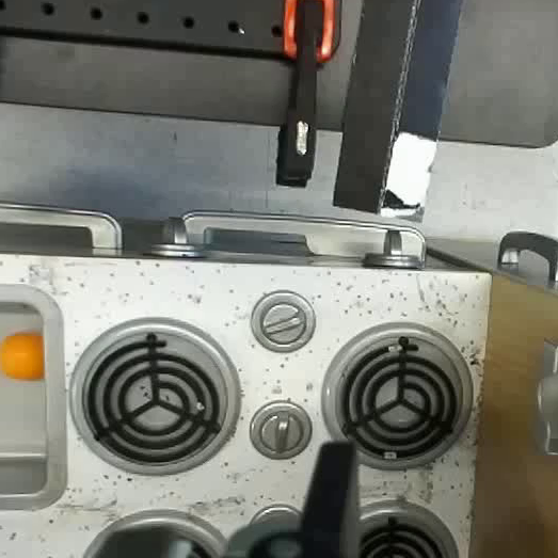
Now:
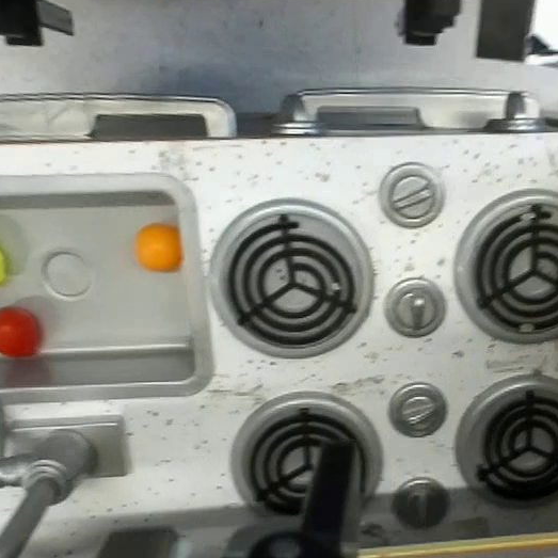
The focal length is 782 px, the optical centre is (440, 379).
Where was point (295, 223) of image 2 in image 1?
[162, 342]
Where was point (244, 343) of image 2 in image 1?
[101, 457]
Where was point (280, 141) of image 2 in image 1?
[154, 262]
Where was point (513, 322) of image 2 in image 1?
[378, 449]
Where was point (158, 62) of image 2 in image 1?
[69, 165]
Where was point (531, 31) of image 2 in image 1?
[385, 186]
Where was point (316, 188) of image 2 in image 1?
[187, 309]
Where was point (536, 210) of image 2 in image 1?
[403, 343]
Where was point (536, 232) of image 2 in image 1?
[403, 363]
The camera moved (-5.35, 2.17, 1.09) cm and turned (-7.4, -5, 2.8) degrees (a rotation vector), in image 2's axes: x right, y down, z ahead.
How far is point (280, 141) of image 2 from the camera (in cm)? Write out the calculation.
Same point in image 1: (154, 262)
Lens distortion: small
Corrected for the turn = (154, 262) rotated by (7.4, 5, -2.8) degrees = (215, 174)
Shift in x = 215 − 280 = -65 px
Pixels from centre = 215 − 440 = -225 px
Depth = (focal length × move right − pixels from centre × move ahead) ÷ shift = (782 × (-5.35) − (-225) × 1.09) ÷ (-65) = (-4183.7 − (-245.25)) ÷ (-65) = -3938.45 ÷ (-65) = 60.6 cm
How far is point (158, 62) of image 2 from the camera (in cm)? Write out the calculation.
Same point in image 1: (69, 165)
Lens distortion: small
Corrected for the turn = (69, 165) rotated by (7.4, 5, -2.8) degrees = (123, 80)
Shift in x = 123 − 158 = -35 px
Pixels from centre = 123 − 440 = -317 px
Depth = (focal length × move right − pixels from centre × move ahead) ÷ shift = (782 × (-5.35) − (-317) × 1.09) ÷ (-35) = (-4183.7 − (-345.53)) ÷ (-35) = -3838.17 ÷ (-35) = 109.7 cm
